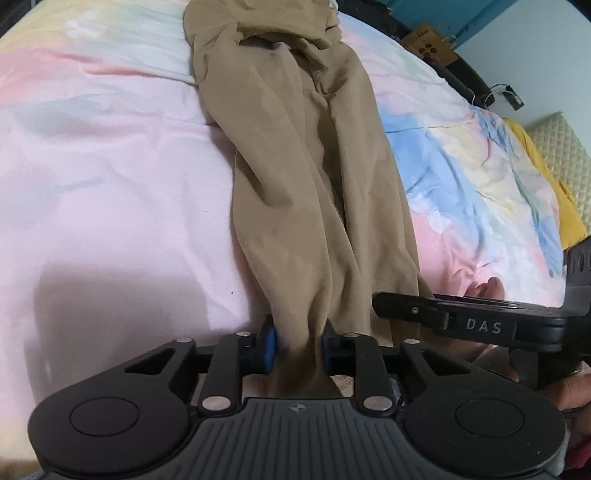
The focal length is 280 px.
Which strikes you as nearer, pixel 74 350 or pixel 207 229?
pixel 74 350

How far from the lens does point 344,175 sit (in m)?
0.22

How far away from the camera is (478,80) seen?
4.167ft

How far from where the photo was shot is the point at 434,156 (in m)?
0.44

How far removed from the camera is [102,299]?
0.13 metres

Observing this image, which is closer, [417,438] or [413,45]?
[417,438]

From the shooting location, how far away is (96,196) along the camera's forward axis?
14.9 centimetres

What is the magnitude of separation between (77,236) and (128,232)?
0.04m

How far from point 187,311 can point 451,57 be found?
210.4cm

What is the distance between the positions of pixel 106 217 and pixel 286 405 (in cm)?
16.6

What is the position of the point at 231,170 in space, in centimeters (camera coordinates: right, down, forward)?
(-5.5, -7.1, 20.9)

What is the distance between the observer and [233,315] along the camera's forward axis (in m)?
0.17

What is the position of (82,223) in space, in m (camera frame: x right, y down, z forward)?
(-0.143, -0.022, 0.138)

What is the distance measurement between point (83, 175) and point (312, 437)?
0.690ft

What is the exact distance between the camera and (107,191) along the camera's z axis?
0.15m

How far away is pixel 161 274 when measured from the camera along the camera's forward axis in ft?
0.52
